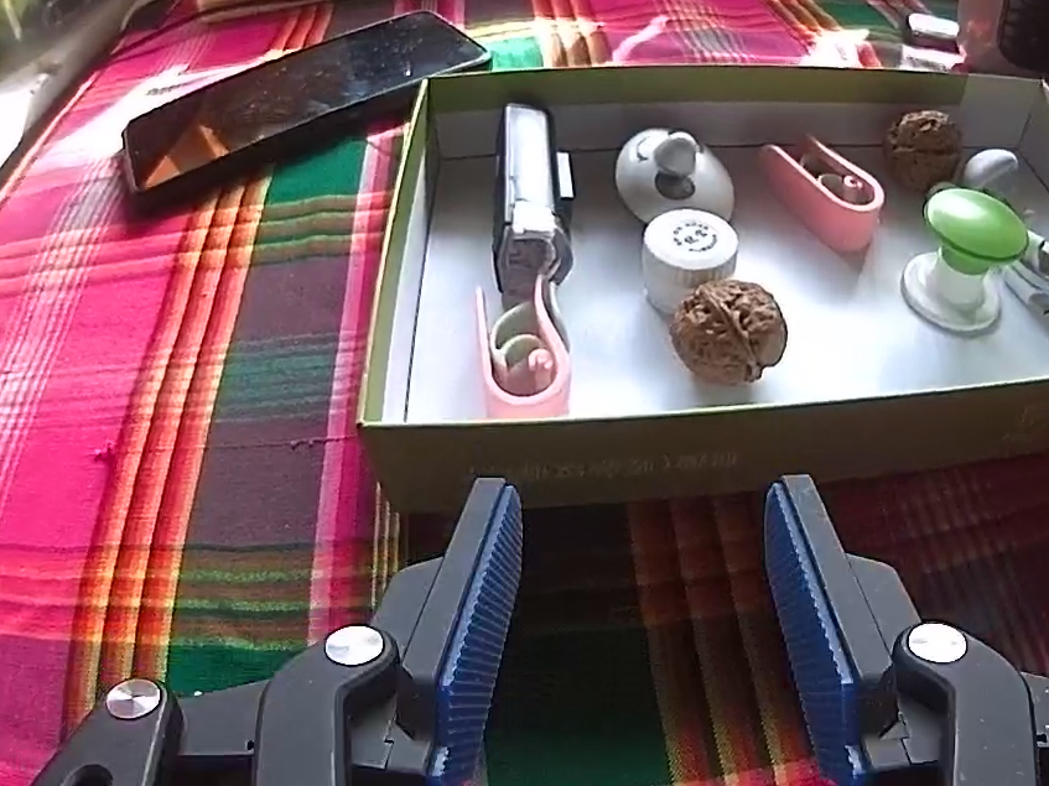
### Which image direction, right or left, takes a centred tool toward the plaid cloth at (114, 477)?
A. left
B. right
A.

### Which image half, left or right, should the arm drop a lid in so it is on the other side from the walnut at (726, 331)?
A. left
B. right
A.

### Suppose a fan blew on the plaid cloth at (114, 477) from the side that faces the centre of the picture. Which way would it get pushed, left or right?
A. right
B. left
B.

